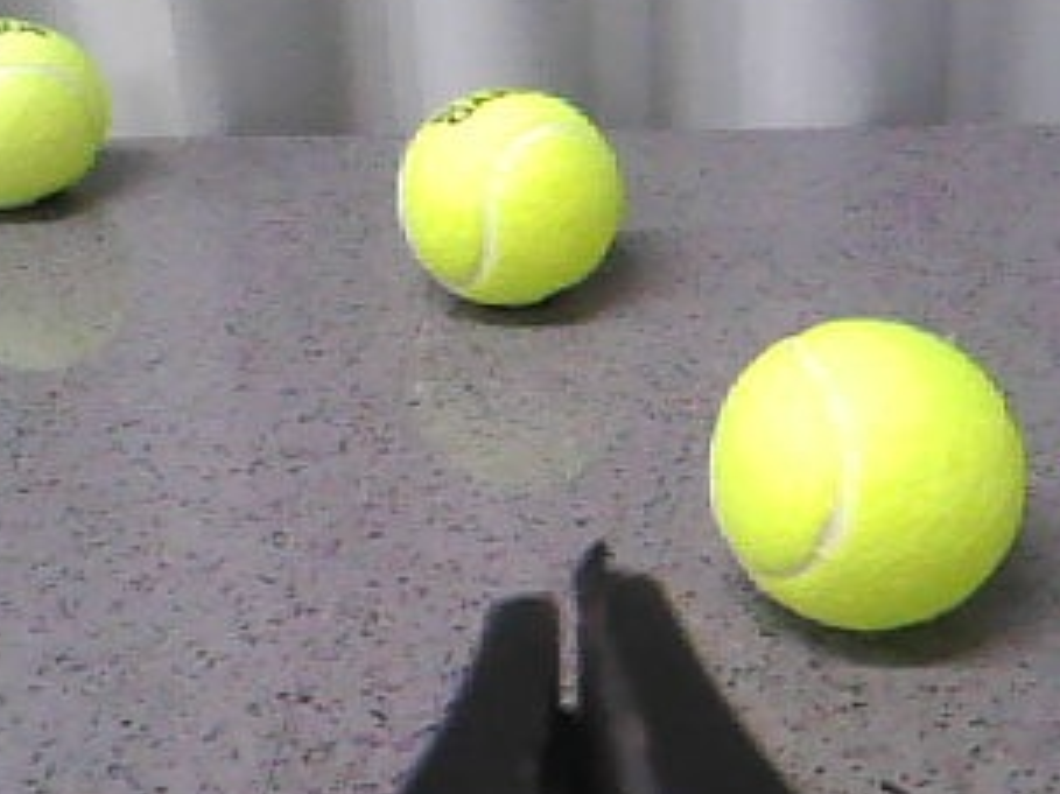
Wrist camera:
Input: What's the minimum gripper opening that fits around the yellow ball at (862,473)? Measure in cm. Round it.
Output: approximately 7 cm
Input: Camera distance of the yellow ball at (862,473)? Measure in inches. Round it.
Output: approximately 14 in
